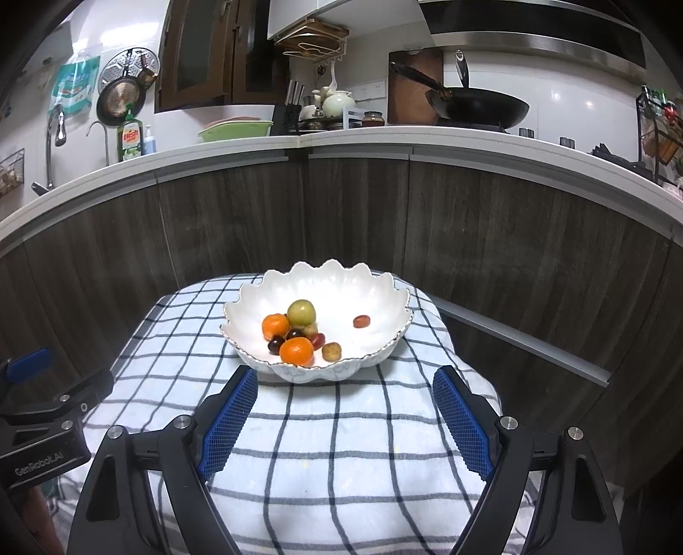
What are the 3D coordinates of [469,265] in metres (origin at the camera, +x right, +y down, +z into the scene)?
(0.268, -0.060, 0.518)

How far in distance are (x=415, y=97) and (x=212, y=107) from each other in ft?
3.00

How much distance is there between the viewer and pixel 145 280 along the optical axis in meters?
0.53

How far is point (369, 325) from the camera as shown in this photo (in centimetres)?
42.9

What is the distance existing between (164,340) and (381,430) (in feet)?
1.30

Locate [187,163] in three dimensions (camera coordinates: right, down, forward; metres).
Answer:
(-0.387, -0.322, 0.505)

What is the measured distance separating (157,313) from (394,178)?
1.997ft

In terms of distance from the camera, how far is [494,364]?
0.54 m

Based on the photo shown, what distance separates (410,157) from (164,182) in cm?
57.9

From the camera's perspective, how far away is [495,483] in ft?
0.15

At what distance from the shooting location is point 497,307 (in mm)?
502

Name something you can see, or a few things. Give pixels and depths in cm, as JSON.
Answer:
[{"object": "white scalloped bowl", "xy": [376, 299], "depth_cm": 45.5}, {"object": "wok", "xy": [477, 106], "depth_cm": 48.5}, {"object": "white counter", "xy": [341, 141], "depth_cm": 59.2}, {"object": "green-yellow round fruit", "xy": [301, 312], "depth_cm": 40.2}, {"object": "checked cloth", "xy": [324, 448], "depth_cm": 24.8}]

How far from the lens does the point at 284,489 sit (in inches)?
7.94

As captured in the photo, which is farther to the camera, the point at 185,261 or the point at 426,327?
the point at 185,261

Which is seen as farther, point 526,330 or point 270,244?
point 270,244

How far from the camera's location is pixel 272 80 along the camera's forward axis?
41.60 inches

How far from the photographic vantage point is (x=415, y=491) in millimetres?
190

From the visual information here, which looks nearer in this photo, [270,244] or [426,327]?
[426,327]
